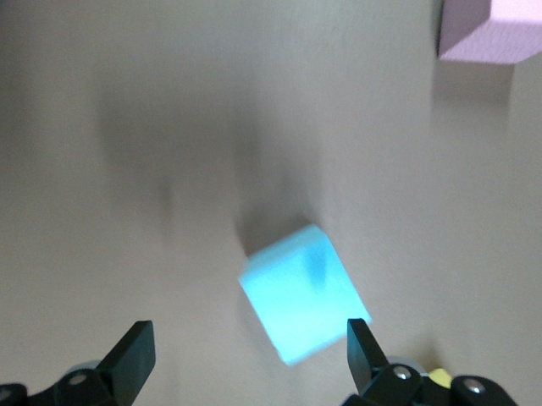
Input: Would the pink block at (x=489, y=31) get closer to the centre if the camera's view shifted right?
Output: yes
Input: In a left-right flipped copy of this picture, which side would the blue block at (x=300, y=291) be on relative to the pink block at (x=489, y=31), right or left?
Output: right
Input: Reading the picture as a north-up map, is the blue block at (x=300, y=291) further north than the pink block at (x=489, y=31)?
Output: no
